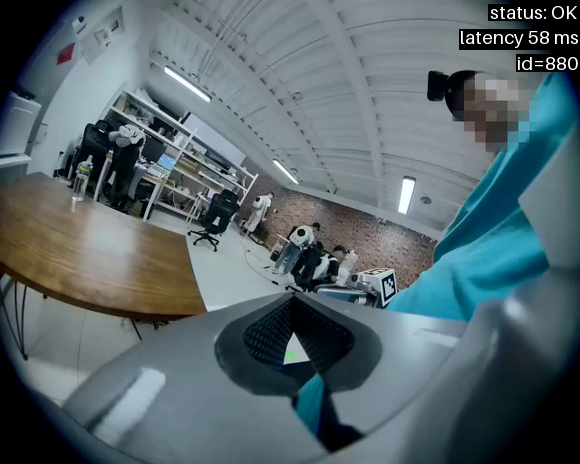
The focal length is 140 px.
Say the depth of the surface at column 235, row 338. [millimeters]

around 54 mm

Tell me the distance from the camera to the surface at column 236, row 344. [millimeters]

around 51 mm

